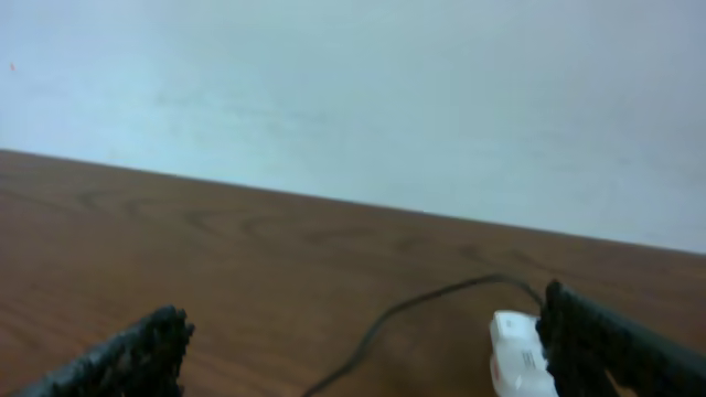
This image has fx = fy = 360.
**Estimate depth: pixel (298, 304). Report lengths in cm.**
43.6 cm

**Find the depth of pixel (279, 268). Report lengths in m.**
0.487 m

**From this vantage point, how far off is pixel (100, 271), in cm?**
46.3 cm

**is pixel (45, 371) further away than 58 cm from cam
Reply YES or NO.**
NO

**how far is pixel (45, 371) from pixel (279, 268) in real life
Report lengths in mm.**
257 mm

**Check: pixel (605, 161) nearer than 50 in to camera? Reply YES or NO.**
YES

